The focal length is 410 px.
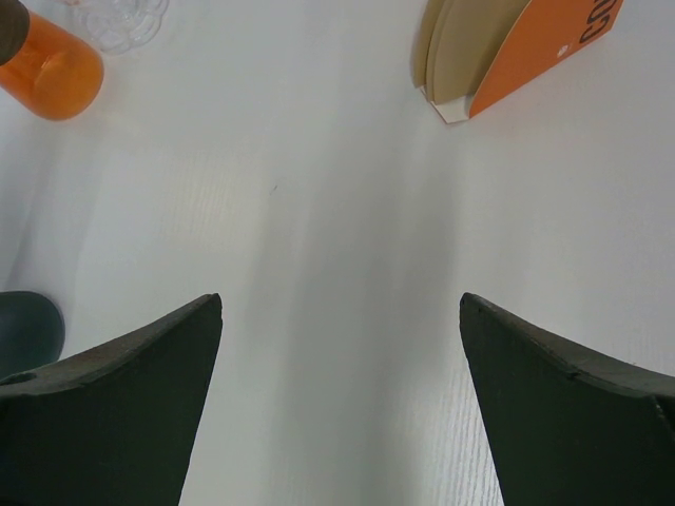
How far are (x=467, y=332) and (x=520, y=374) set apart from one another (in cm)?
4.2

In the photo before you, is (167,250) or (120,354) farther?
(167,250)

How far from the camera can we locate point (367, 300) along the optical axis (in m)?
0.318

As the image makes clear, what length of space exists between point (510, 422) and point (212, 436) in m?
0.282

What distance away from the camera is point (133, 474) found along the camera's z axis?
0.287 ft

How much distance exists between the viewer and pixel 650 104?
0.992 feet

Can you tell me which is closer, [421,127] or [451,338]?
[451,338]

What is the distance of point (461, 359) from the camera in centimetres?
29.7

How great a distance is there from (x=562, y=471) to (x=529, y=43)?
0.279 metres

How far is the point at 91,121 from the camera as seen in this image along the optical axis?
1.341 ft

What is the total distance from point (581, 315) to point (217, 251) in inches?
11.23

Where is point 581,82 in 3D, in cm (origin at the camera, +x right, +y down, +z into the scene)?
(18.5, -13.4, 31.6)

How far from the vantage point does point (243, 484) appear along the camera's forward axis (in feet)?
1.025

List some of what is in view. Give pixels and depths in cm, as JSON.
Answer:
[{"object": "orange holder", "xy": [539, 42], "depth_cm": 27.8}, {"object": "filters", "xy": [451, 42], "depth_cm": 29.9}]

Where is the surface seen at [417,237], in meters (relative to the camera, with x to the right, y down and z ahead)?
(0.058, -0.014, 0.320)

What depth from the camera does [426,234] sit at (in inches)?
12.54

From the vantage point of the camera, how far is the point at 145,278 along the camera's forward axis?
0.362 m

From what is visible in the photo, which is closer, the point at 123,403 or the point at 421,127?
the point at 123,403
